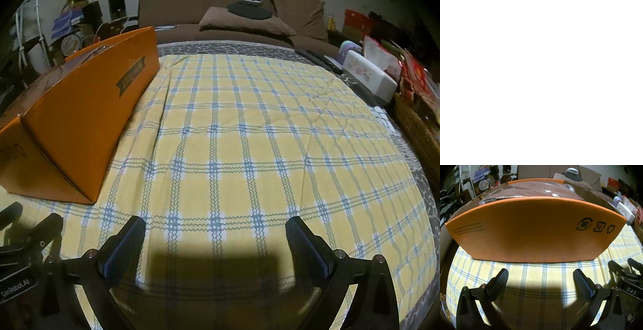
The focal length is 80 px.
Query: Between the point at (526, 210) and the point at (544, 278), which is further from where the shot was taken?
Result: The point at (544, 278)
Query: How far from the camera would you say the box @ (536, 225) is?
Result: 5.9 centimeters
Query: Of the point at (522, 234) and the point at (528, 254), which lies nearer to the camera?
Result: The point at (522, 234)
Query: Tell me the distance from the viewpoint to the point at (591, 198).
Result: 10.8 centimeters
Query: I want to know how far the point at (533, 259) is from the camera.
Result: 10.4 centimeters
Query: How far off is the point at (507, 274) from whoever took this picture?
Result: 10.1 centimeters
Query: Please estimate how far the point at (544, 278) lies from the box @ (536, 225).
Result: 7.4 centimeters
